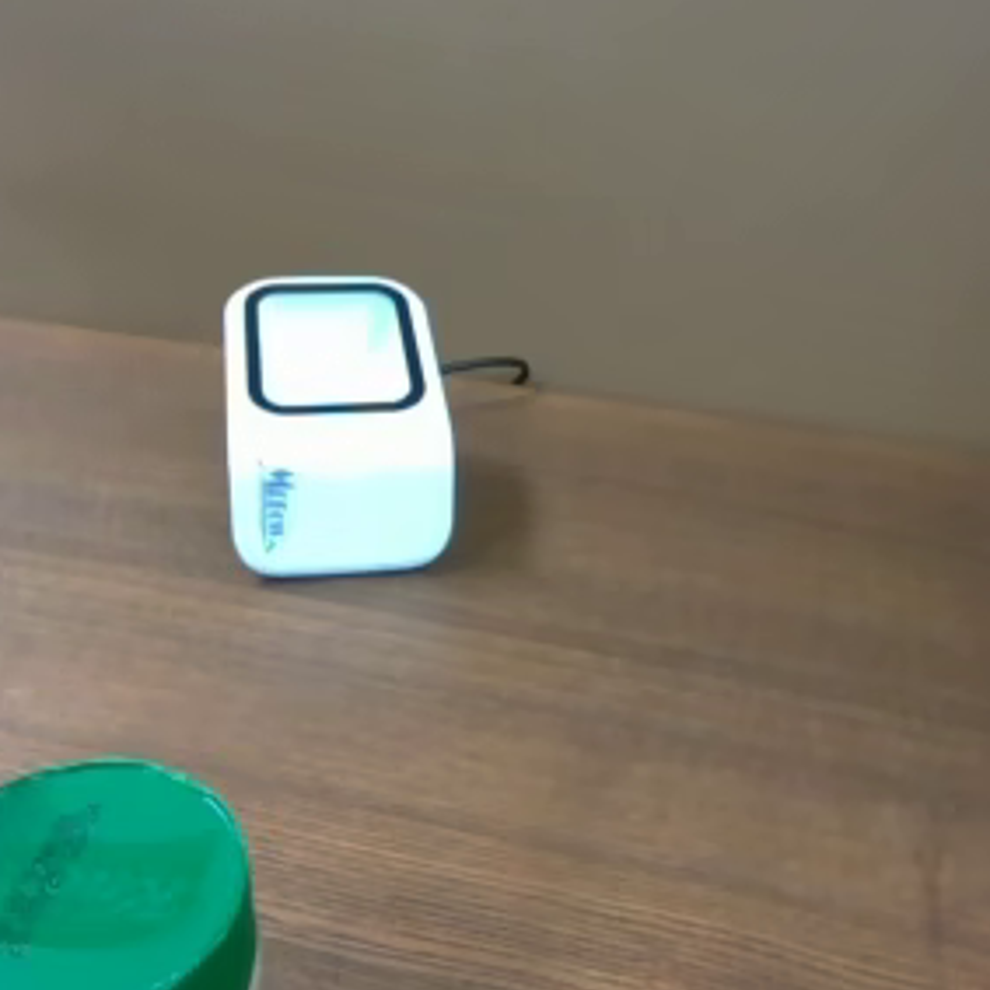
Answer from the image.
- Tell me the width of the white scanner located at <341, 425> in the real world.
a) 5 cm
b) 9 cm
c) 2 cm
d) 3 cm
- b) 9 cm
